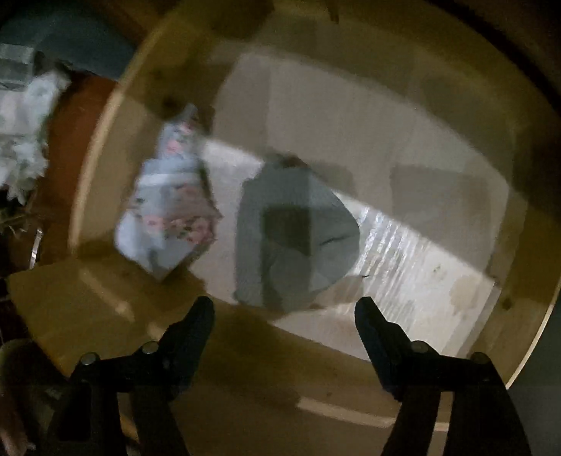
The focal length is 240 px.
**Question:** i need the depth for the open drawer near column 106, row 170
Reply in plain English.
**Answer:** I'd say 12.9 centimetres.

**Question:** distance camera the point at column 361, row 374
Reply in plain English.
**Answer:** About 14.9 centimetres from the camera.

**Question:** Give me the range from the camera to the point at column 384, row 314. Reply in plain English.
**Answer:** Around 16.0 centimetres.

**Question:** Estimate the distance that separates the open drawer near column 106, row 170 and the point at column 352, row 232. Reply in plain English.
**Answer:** Roughly 17.3 centimetres in a straight line.

